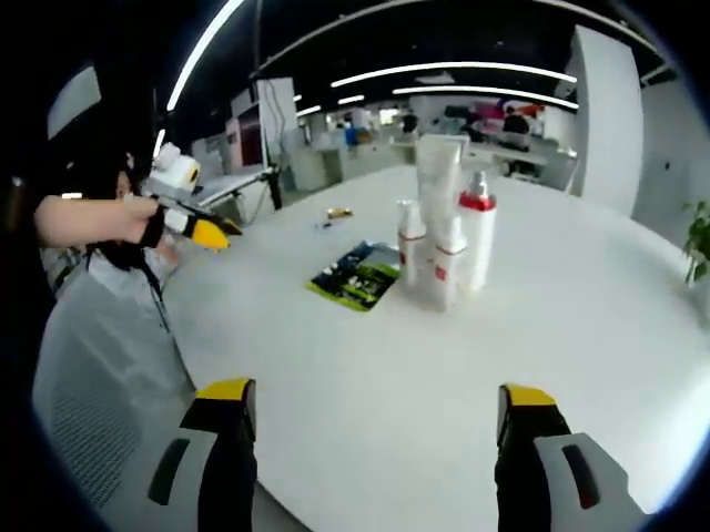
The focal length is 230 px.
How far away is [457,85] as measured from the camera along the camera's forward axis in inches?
110.52

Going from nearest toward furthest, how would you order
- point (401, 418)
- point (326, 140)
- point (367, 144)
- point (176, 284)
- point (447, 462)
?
point (447, 462) → point (401, 418) → point (176, 284) → point (367, 144) → point (326, 140)

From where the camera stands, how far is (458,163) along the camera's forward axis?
0.216 metres

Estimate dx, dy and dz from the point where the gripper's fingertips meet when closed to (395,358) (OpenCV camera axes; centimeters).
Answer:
(1.6, 2.6, 9.7)

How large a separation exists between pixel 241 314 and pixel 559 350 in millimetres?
415

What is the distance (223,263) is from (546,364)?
22.87 inches

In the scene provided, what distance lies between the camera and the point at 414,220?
0.249m

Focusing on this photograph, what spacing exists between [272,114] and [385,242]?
15.224ft

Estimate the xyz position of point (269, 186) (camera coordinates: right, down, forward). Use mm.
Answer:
(-393, -359, 826)

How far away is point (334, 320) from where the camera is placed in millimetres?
277

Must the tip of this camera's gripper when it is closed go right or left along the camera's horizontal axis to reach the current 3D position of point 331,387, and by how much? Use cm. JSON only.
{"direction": "left", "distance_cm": 4.6}

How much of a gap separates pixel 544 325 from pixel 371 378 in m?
0.214

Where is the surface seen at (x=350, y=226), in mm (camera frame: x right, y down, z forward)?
(-39, -110, 504)

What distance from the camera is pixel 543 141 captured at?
234.3 cm

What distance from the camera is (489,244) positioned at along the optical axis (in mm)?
249

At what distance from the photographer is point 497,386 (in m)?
0.178

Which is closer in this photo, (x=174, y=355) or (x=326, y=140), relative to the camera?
(x=174, y=355)

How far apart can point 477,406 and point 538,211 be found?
592 millimetres

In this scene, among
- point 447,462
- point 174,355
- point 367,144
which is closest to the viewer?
point 447,462

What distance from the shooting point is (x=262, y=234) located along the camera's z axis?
54.5 cm

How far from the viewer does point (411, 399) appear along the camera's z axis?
0.185 metres

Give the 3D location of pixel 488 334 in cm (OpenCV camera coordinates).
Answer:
(13.3, 6.3, 23.0)

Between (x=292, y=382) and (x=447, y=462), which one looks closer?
(x=447, y=462)

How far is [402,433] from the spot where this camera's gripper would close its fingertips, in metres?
0.081

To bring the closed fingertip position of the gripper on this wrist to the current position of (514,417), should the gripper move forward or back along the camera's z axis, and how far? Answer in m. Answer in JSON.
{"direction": "back", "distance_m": 0.065}

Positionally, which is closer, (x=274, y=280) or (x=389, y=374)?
(x=389, y=374)

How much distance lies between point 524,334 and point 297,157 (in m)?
3.892
